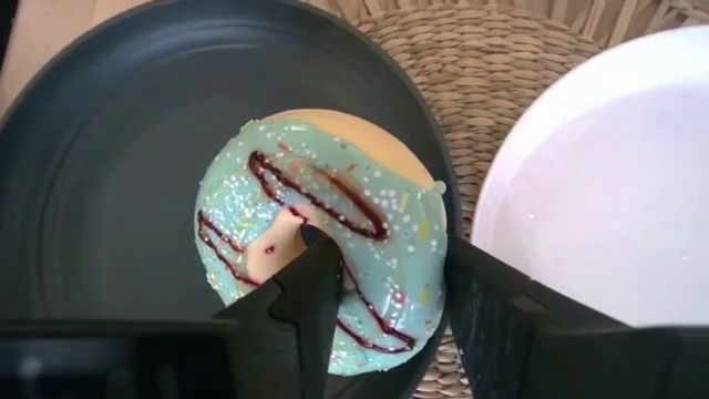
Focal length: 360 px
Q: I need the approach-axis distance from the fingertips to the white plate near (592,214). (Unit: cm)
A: 4.2
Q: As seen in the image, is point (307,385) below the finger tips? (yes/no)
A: Yes
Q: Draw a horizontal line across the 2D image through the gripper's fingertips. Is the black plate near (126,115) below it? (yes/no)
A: No
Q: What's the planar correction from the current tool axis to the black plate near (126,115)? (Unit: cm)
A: 11.3 to the left, 3.4 up
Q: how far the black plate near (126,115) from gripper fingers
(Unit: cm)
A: 13.6
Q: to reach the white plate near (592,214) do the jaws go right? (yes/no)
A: Yes
